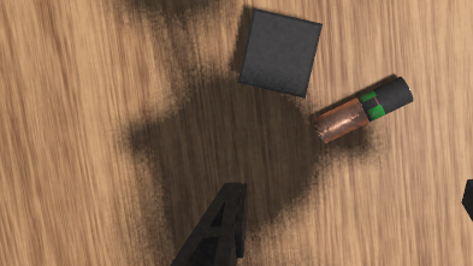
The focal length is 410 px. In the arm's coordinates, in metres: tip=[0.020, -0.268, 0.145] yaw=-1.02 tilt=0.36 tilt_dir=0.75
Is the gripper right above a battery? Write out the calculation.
Battery: at (362, 110)
Where the gripper would land: (338, 134)
Gap right in the picture ≈ 0.012 m
Gap up in the picture ≈ 0.012 m
Picture right, in the arm's axes = (cos(yaw), sin(yaw)) = (cos(-1.02), sin(-1.02)) = (0.523, -0.852)
Picture up, in the arm's axes = (-sin(yaw), cos(yaw)) = (0.852, 0.523)
Move = gap right · picture right + gap up · picture up = 0.012 · (0.523, -0.852) + 0.012 · (0.852, 0.523) = (0.017, -0.004) m
Goal = tip + move = (0.020, -0.268) + (0.017, -0.004) = (0.037, -0.272) m
Distance to move = √(0.017² + (-0.004)²) = 0.017 m
Lined up (within 0.02 m)? 0.017 < 0.02, so yes
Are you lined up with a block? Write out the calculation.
Block: at (279, 53)
Where the gripper would land: (338, 134)
Gap right in the picture ≈ -0.027 m
Gap up in the picture ≈ 0.041 m
Picture right, in the arm's axes = (cos(yaw), sin(yaw)) = (cos(-1.02), sin(-1.02)) = (0.523, -0.852)
Picture up, in the arm's axes = (-sin(yaw), cos(yaw)) = (0.852, 0.523)
Move = gap right · picture right + gap up · picture up = -0.027 · (0.523, -0.852) + 0.041 · (0.852, 0.523) = (0.021, 0.044) m
Goal = tip + move = (0.020, -0.268) + (0.021, 0.044) = (0.041, -0.224) m
Distance to move = √(0.021² + 0.044²) = 0.049 m
Lined up (within 0.02 m)? 0.049 ≥ 0.02, so no
